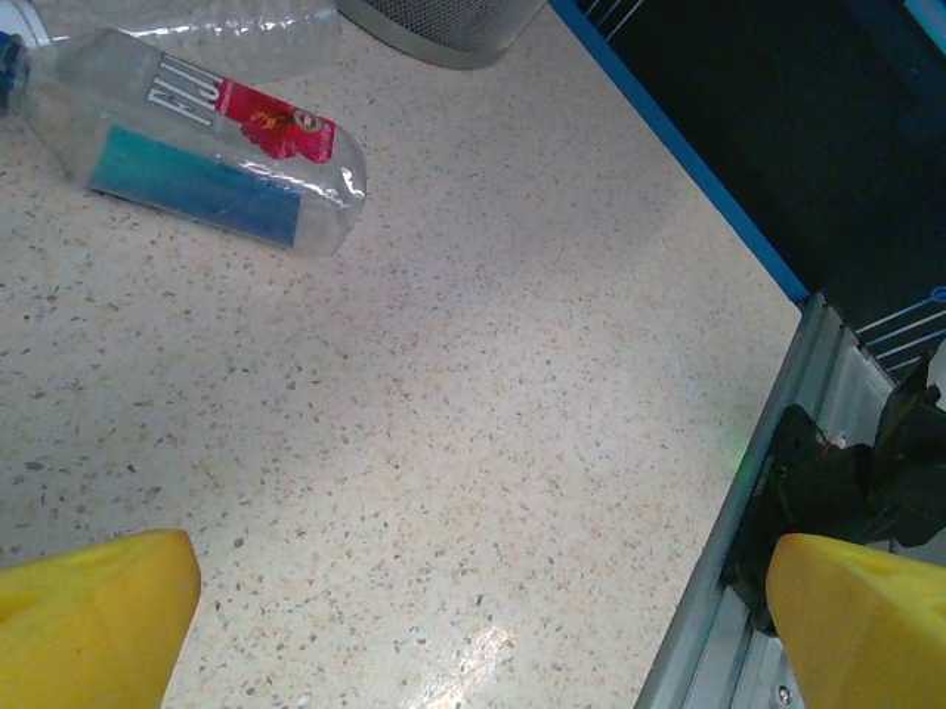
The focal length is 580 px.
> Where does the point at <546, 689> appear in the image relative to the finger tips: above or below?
below
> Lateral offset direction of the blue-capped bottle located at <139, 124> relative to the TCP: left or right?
left
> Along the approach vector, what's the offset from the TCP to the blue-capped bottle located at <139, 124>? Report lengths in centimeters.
16.8 centimetres
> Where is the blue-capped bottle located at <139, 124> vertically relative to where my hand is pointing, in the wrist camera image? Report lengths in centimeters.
up by 5.2 centimetres
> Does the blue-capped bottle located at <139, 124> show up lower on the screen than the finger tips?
no
